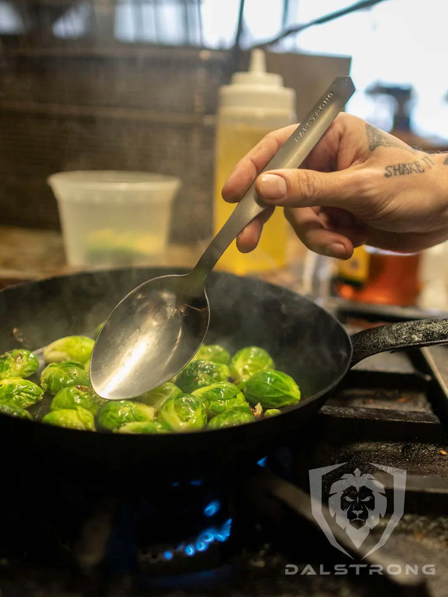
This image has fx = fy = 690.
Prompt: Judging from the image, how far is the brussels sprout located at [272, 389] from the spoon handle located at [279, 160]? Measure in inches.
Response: 5.4

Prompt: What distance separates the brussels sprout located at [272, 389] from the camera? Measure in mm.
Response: 416

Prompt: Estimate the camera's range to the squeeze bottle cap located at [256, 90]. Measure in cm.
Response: 55.8

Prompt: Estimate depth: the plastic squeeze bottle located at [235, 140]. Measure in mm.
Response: 586

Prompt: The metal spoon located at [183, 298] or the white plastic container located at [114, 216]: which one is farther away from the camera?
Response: white plastic container

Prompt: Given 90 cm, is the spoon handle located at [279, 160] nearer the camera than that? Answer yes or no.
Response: Yes.

